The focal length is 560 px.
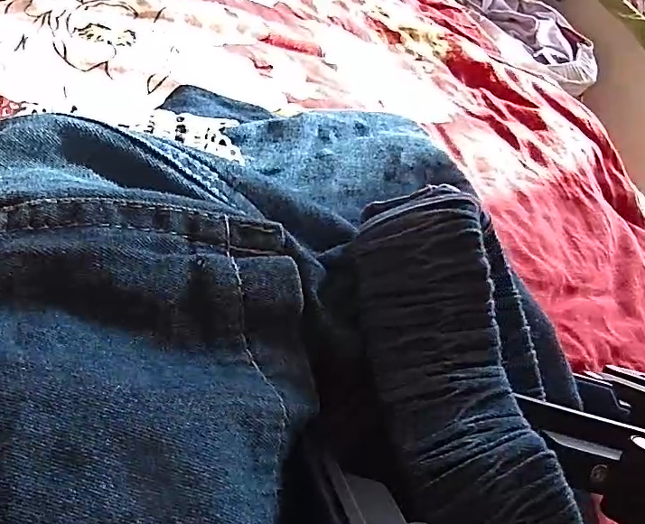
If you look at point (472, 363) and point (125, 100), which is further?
point (125, 100)

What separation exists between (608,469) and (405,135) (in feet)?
0.477

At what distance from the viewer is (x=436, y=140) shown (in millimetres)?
335

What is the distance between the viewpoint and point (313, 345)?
0.398 feet

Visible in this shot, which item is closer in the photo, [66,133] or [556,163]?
[66,133]

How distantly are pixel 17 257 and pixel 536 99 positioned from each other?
458mm

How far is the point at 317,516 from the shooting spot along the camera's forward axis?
0.092 metres

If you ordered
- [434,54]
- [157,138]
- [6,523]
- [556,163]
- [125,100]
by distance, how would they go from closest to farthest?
[6,523] → [157,138] → [125,100] → [556,163] → [434,54]

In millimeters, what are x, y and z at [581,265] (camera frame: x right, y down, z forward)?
(162, -1, 318)

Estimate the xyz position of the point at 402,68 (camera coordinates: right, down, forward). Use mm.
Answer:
(65, -142, 396)

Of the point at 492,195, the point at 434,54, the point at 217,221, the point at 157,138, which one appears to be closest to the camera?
the point at 217,221

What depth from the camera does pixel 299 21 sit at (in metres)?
0.350

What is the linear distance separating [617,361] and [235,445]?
0.258 meters

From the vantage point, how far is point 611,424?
12.4 centimetres

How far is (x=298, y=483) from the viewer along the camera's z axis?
0.100 metres

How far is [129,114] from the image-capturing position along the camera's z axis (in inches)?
7.82

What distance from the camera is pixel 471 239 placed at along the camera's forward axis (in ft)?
0.425

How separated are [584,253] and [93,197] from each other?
0.310 metres

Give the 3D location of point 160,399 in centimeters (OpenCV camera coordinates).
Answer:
(-2.8, 2.4, 9.3)

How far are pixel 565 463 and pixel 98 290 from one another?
112 millimetres

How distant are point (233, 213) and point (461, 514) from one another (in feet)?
0.265

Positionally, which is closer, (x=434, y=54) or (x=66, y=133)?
(x=66, y=133)

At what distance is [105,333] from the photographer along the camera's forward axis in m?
0.097
